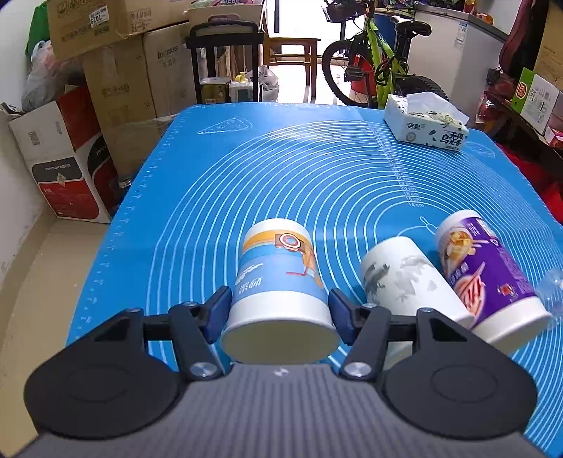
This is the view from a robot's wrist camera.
Input: Camera-to-tissue box seen at <426, 129> range?
Output: ~34.3 cm
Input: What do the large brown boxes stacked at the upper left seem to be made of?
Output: They seem to be made of cardboard.
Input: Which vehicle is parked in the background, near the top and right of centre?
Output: a bicycle
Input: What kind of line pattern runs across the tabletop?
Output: thin curved concentric lines
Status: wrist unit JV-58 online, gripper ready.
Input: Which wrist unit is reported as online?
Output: JV-58
Input: In terms of depth, which comes first from the camera: the blue-and-orange cup seen at <278, 278> or the blue tabletop seen at <317, 169>?
Output: the blue-and-orange cup
Input: Tell me the distance from the camera to the spot at <144, 33>.
Output: ~42.8 cm
